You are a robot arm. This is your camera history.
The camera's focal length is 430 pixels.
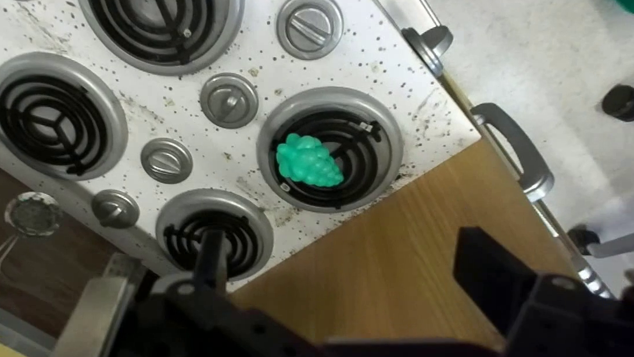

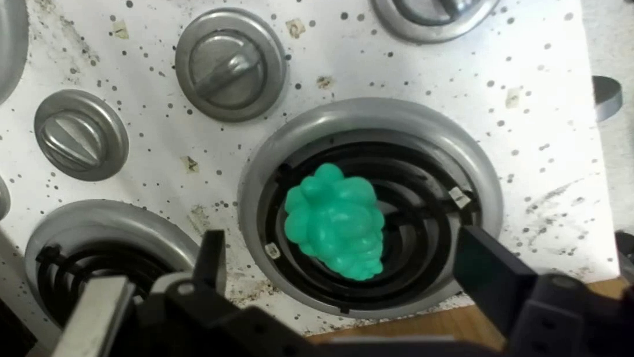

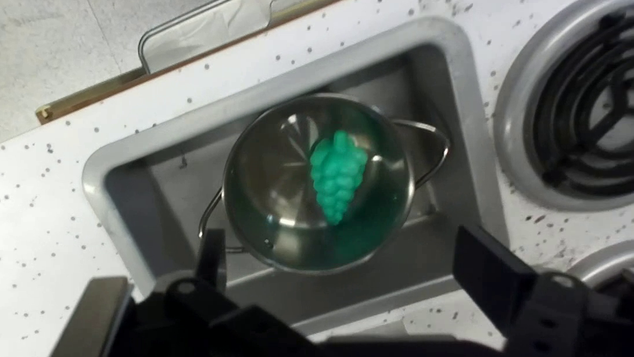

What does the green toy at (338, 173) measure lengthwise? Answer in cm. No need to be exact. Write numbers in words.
Seven centimetres
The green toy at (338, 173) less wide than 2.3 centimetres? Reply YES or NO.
NO
